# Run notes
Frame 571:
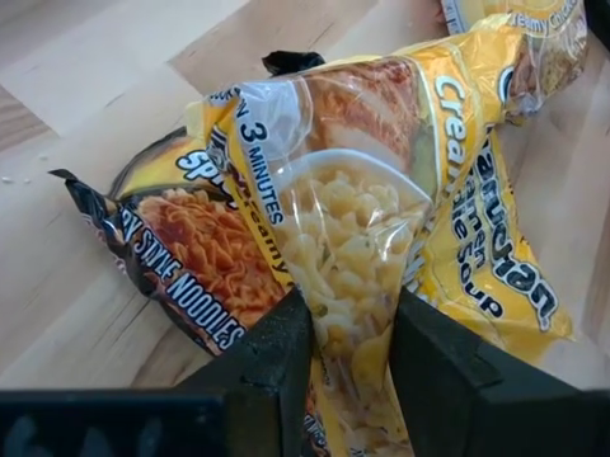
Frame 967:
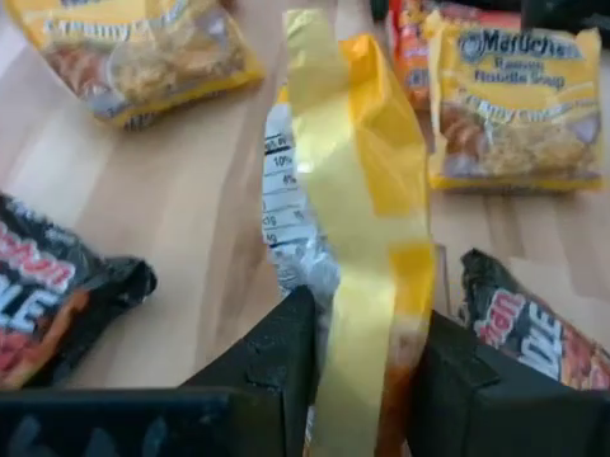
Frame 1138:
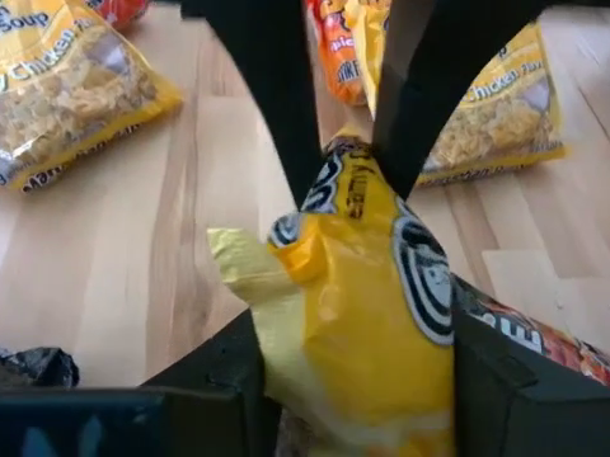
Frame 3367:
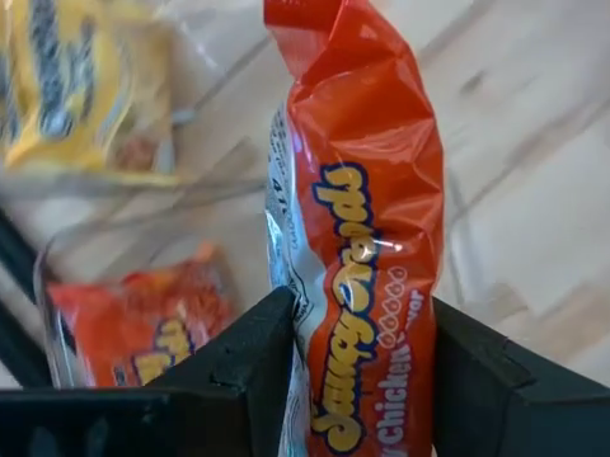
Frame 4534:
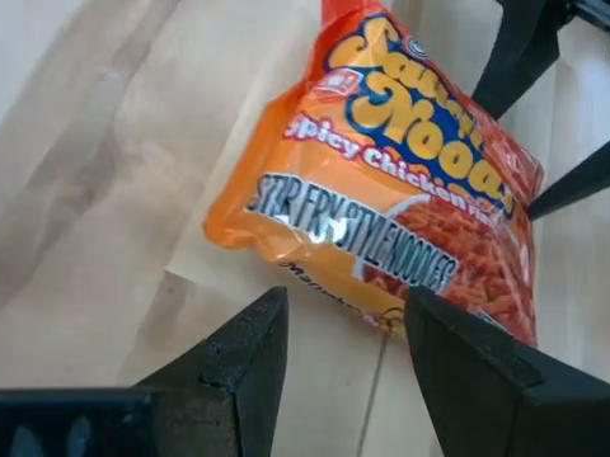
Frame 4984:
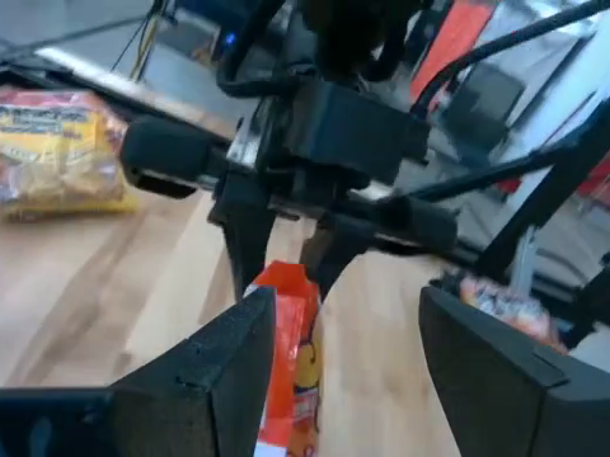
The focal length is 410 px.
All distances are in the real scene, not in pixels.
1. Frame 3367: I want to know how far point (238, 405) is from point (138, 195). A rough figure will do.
13 inches
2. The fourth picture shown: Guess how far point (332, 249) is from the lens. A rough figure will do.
3 inches
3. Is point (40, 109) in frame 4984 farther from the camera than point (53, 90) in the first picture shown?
yes
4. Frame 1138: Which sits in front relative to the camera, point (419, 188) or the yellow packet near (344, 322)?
the yellow packet near (344, 322)
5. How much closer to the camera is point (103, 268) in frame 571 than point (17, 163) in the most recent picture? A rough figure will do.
8 inches
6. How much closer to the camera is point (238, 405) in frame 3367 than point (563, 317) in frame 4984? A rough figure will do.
25 inches
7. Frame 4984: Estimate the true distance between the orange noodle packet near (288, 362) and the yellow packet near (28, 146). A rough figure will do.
13 inches
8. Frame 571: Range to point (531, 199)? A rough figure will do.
10 inches
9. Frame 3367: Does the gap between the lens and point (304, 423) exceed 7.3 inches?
no
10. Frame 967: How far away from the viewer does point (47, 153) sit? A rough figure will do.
10 inches
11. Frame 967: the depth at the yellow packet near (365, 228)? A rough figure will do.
3 inches
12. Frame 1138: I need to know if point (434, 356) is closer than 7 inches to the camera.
yes
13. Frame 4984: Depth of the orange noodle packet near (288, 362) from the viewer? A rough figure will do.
6 inches
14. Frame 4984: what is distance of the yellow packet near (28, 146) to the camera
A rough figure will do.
14 inches
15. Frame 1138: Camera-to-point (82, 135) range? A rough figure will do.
9 inches
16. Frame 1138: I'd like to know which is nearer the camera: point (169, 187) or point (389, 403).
point (389, 403)
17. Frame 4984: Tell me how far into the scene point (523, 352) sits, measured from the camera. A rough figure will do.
3 inches
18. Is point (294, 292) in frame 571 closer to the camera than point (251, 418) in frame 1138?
no
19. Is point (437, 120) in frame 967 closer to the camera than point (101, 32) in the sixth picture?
yes
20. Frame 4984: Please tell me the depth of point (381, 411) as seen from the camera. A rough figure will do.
14 inches
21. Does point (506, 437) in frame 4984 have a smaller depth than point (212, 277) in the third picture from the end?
yes
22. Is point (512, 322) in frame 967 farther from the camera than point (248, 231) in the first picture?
yes
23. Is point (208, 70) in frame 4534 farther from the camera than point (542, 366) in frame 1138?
yes
